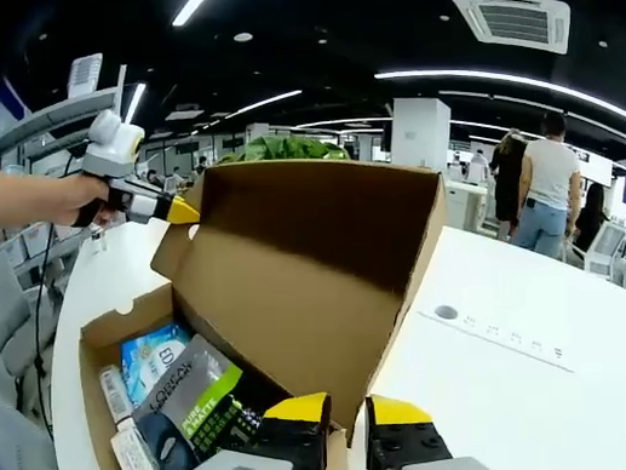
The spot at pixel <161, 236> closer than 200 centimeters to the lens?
Yes.
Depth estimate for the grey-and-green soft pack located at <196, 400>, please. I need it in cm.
Roughly 15.9 centimeters.
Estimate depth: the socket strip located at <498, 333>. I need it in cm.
Roughly 29.9 centimeters.
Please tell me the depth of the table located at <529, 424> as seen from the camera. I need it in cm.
Roughly 14.0 centimeters.
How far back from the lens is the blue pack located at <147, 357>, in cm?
Roughly 24.9 centimeters.
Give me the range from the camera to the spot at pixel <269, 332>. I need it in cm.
Roughly 18.7 centimeters.
